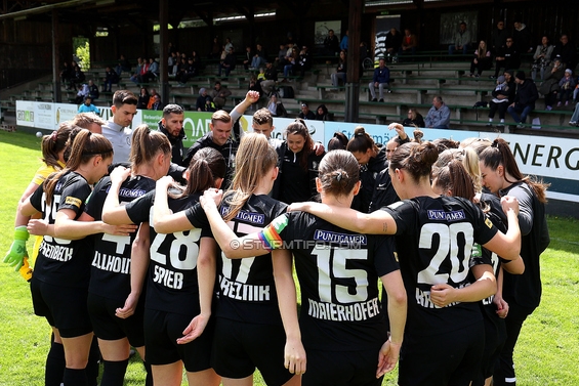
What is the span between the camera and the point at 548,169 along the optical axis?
1147cm

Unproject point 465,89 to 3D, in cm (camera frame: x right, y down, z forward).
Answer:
(477, -278, 1785)

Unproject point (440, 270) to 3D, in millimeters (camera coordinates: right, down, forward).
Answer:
(721, 373, 3095)

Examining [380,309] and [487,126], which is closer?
[380,309]

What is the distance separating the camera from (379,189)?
5.35 metres

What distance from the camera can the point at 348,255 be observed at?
2.96 m

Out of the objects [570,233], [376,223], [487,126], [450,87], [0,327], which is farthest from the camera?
[450,87]

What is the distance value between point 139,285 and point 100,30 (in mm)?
36999

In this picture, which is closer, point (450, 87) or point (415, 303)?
point (415, 303)

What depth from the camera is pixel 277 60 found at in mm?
24725

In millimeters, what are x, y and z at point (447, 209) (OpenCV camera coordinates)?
(748, 79, 3085)

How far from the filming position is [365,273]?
2991 millimetres

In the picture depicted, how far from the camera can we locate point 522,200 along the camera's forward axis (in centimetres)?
373

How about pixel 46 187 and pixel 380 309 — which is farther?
pixel 46 187

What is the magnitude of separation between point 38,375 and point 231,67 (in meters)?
21.7

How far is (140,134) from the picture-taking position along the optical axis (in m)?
3.82

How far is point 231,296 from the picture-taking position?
3.24m

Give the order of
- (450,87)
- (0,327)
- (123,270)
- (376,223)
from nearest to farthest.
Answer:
(376,223) < (123,270) < (0,327) < (450,87)

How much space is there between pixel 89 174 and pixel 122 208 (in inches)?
27.1

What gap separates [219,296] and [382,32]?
22.7m

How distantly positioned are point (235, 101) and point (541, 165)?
13323mm

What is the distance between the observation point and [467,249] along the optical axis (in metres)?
3.11

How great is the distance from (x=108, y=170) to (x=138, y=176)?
0.58m
